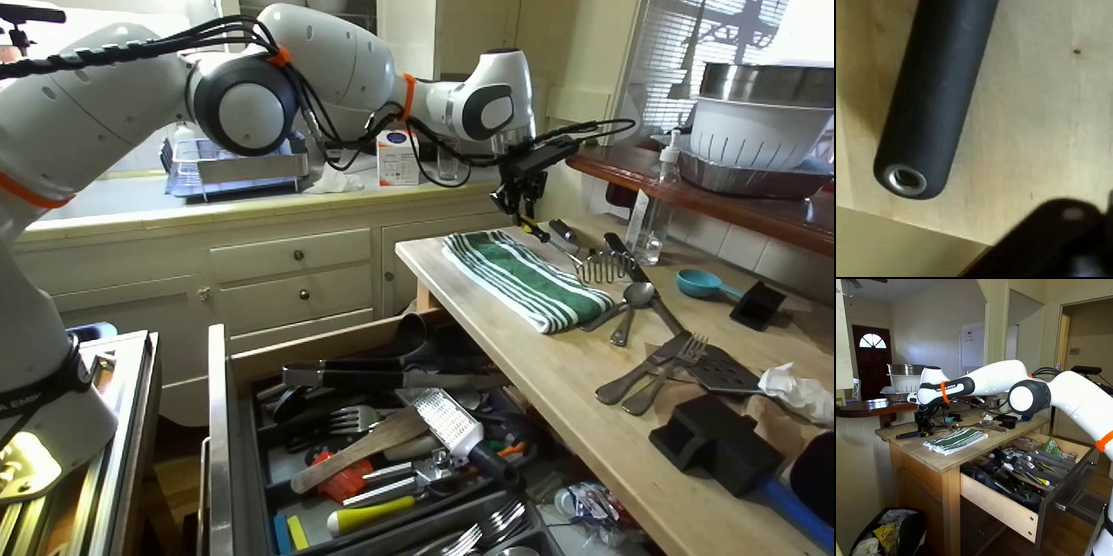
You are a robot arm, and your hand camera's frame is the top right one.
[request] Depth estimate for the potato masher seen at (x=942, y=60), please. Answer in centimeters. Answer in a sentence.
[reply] The potato masher seen at (x=942, y=60) is at a depth of 23.6 cm.
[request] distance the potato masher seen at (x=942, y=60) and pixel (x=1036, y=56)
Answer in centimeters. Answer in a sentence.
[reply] Measured in 3D, the distance from the potato masher seen at (x=942, y=60) to pixel (x=1036, y=56) is 3.6 cm.
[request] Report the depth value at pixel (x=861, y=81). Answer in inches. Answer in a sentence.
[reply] Relative to the camera, pixel (x=861, y=81) sits at a depth of 11.6 in.
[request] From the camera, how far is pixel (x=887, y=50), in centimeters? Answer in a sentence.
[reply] Pixel (x=887, y=50) is at a depth of 28.0 cm.
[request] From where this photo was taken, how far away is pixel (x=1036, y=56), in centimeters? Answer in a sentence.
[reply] Pixel (x=1036, y=56) lies at roughly 24.2 cm from the camera.
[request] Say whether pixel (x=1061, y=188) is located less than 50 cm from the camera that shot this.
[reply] Yes.
